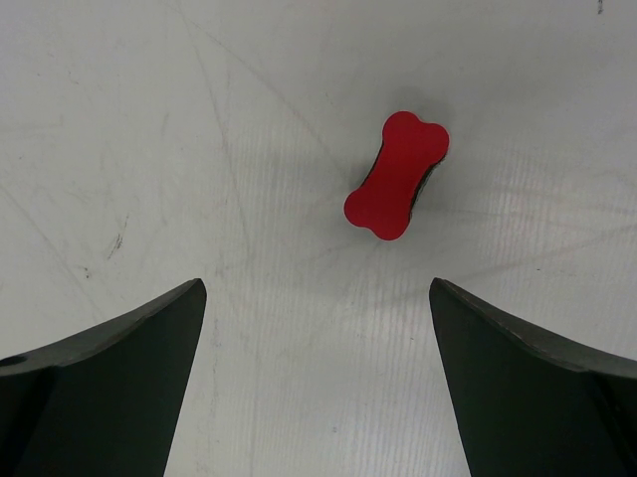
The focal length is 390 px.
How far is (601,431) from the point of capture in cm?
6.0

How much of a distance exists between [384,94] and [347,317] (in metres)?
0.148

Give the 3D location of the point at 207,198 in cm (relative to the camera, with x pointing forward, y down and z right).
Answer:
(28.5, -3.3, -8.2)

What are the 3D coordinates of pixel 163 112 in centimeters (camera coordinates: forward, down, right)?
(28.3, -9.6, -11.4)

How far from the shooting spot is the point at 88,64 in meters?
0.295

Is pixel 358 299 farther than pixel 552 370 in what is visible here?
Yes

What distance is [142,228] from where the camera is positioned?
306 mm

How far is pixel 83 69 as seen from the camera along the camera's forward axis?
297 millimetres

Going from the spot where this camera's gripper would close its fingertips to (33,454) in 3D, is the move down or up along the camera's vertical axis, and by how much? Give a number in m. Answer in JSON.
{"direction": "down", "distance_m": 0.018}

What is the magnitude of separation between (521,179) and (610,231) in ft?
0.183

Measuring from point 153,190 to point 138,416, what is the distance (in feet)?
0.760

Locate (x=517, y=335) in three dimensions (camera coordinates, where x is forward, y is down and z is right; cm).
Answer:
(9.0, 2.2, 4.6)

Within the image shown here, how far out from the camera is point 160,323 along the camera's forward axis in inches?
4.35

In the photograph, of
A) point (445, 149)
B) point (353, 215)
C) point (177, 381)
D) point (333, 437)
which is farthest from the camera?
point (333, 437)

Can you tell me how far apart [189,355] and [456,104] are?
19.6 centimetres

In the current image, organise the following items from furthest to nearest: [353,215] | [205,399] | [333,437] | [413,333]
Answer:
[205,399], [333,437], [413,333], [353,215]

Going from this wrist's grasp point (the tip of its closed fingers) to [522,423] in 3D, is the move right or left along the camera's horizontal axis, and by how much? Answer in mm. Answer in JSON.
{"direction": "right", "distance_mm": 45}

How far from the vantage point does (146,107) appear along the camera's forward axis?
0.287 metres

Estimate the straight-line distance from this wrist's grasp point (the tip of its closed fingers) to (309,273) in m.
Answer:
0.123

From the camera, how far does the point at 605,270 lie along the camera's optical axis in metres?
0.219

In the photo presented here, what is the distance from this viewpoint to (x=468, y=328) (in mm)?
112

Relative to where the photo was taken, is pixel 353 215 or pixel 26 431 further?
pixel 353 215

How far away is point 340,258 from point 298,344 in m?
0.074

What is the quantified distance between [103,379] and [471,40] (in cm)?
23.9

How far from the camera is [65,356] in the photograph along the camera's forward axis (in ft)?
0.258

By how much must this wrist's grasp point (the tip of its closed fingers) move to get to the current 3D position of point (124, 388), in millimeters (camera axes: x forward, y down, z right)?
(-59, 17, -45)

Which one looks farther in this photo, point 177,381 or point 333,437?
point 333,437
